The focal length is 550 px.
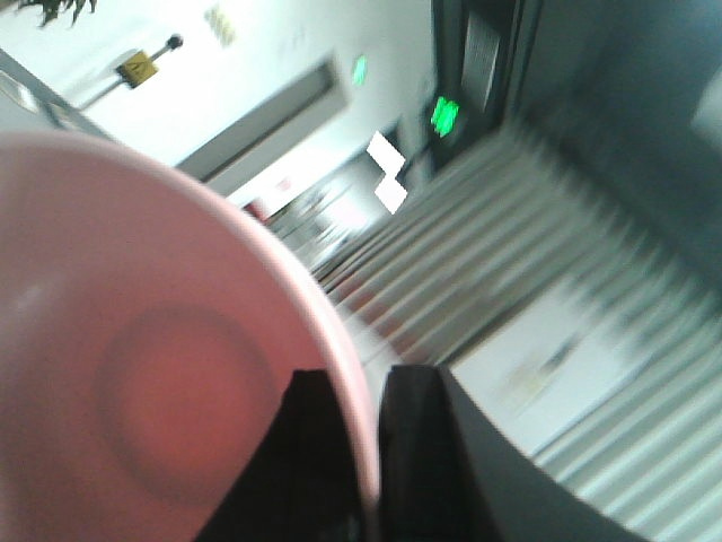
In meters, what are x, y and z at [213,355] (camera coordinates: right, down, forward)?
(-0.039, 0.026, 0.152)

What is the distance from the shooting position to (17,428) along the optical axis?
14.8cm

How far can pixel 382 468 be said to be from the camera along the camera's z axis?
91mm

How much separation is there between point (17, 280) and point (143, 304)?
30 mm

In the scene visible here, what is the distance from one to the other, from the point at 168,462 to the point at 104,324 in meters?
0.04

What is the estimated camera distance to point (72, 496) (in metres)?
0.15

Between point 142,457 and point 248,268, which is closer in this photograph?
point 248,268

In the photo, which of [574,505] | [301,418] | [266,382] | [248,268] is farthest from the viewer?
[266,382]

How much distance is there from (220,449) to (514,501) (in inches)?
3.95

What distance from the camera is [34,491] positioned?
14.7cm

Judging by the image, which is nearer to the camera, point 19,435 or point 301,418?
point 301,418

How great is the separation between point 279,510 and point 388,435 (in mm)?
25

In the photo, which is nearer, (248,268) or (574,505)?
(574,505)

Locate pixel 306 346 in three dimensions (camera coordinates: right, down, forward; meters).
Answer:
(-0.013, 0.022, 0.136)

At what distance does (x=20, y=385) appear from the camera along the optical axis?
0.15 metres

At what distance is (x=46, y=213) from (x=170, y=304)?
41 millimetres

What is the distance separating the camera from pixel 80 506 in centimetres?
15.0

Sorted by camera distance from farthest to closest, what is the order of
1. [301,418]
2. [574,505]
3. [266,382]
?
[266,382] > [301,418] > [574,505]

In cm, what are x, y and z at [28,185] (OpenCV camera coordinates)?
(-6.4, -1.4, 10.9)

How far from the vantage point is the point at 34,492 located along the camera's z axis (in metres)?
0.15

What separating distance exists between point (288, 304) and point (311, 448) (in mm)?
47

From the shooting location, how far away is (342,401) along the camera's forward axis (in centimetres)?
9.3

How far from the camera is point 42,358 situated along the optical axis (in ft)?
0.49
